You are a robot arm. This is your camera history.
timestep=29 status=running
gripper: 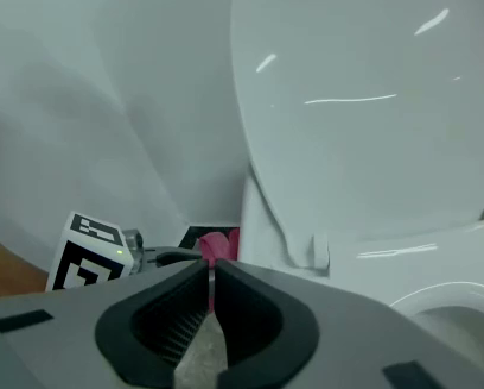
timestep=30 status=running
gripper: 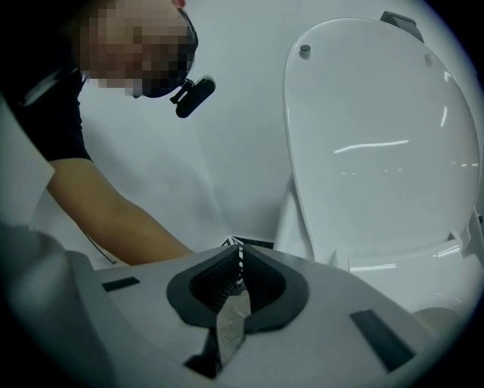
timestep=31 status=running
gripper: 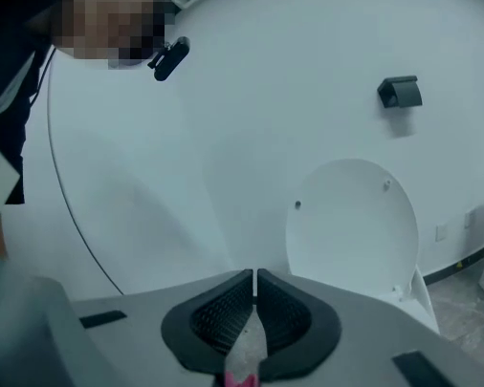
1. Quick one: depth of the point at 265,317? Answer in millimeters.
83
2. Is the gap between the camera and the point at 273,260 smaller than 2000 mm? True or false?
true
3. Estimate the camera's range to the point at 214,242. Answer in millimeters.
845
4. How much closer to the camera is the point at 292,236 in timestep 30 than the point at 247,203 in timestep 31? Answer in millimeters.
663
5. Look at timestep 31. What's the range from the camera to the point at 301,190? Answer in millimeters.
380
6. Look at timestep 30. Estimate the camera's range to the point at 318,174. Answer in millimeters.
120
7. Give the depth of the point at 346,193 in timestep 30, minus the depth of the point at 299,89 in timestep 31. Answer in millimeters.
-456
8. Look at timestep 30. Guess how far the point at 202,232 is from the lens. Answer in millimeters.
614
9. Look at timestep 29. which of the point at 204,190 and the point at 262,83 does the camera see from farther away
point at 204,190
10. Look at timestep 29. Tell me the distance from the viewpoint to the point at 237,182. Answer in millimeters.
634
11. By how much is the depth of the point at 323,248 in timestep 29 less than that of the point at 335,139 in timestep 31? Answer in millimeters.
357
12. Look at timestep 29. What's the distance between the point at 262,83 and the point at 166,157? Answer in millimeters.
565
